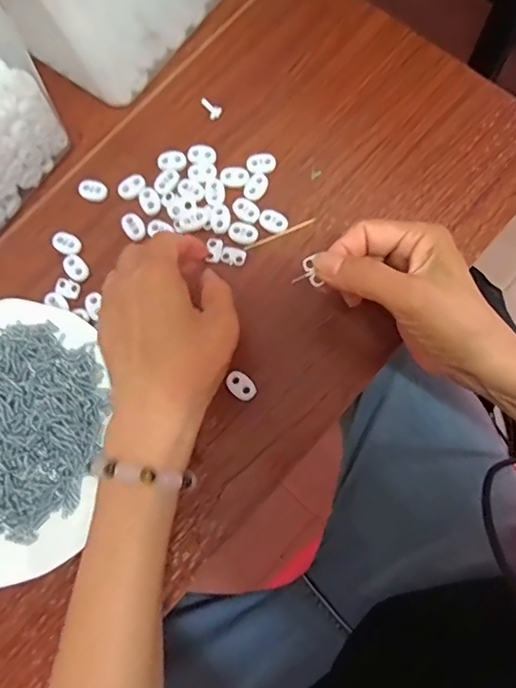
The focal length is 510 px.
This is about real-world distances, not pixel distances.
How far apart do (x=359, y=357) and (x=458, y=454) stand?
159 millimetres

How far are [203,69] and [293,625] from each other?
1.550 ft

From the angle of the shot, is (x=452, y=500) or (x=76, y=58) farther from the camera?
(x=452, y=500)

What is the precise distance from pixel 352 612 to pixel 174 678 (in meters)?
0.153

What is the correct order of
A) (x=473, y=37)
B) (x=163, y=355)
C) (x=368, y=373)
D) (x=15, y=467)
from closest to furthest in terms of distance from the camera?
(x=163, y=355), (x=15, y=467), (x=368, y=373), (x=473, y=37)

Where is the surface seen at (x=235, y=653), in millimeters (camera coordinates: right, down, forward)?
(-18, 248, 409)

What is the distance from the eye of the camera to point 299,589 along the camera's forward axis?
0.465 m

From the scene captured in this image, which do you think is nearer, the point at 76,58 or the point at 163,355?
the point at 163,355

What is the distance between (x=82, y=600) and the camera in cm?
25.9

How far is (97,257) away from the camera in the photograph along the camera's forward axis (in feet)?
1.295

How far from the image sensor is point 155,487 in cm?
25.3

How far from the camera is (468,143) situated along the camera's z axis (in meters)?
0.397

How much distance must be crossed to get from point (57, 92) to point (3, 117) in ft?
0.312

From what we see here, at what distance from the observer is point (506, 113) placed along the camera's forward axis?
39.6cm

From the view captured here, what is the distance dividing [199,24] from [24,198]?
20.9 centimetres

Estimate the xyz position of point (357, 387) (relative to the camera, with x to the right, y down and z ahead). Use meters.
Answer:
(0.074, 0.032, 0.380)

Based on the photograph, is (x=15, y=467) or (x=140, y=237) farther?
(x=140, y=237)

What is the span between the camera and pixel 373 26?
16.62 inches

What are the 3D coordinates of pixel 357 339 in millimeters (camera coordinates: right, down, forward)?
(75, -3, 385)

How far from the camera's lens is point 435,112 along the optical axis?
1.315 ft

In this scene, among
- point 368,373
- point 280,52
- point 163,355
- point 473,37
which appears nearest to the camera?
point 163,355

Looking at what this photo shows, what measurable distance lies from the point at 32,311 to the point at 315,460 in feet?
1.978

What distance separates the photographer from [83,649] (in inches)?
9.74
